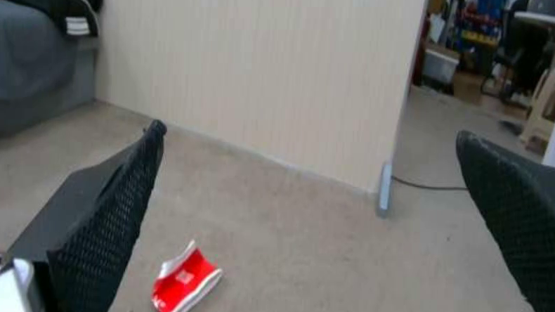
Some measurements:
**Question:** Give me the depth of the carton at 183,283. Report lengths in centimetres.
**Answer:** 70.3 centimeters

**Question:** Measure the carton at 183,283 for me, longest side. Report lengths in centimetres.
**Answer:** 14.1 centimeters

